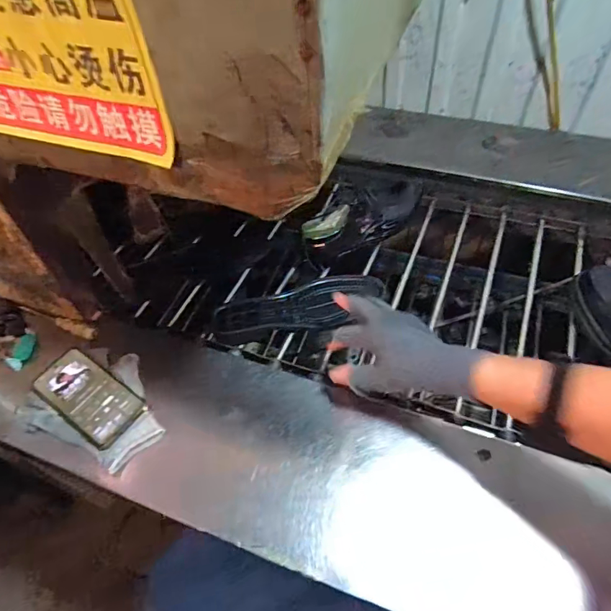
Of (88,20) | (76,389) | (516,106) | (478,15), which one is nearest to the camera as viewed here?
(88,20)

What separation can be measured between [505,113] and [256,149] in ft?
2.723

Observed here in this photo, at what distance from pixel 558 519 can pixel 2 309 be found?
0.816m

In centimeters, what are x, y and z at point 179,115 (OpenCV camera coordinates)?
(-8.9, -13.4, 32.1)

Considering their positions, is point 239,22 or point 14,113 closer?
point 239,22

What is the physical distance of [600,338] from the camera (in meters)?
0.641

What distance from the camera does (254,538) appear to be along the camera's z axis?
19.81 inches

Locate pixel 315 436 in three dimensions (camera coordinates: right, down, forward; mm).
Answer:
(13, 166, 576)

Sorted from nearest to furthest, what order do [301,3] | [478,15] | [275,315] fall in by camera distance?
[301,3]
[275,315]
[478,15]

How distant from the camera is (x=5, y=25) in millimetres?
320

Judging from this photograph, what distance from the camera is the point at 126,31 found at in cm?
28.9

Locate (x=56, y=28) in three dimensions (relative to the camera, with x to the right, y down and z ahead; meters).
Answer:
(-0.167, -0.185, 0.305)

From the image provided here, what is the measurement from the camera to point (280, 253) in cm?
85.3

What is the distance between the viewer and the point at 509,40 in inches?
33.40

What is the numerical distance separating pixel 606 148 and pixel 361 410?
65.4 cm

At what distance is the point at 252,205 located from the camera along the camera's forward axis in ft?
1.152

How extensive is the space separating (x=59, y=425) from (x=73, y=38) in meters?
0.463

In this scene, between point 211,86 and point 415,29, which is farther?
point 415,29

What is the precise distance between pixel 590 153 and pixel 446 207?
0.842ft

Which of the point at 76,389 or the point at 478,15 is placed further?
the point at 478,15

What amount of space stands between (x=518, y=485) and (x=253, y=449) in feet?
1.032

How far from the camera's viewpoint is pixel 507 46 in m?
0.857

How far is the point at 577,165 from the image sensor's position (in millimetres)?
810
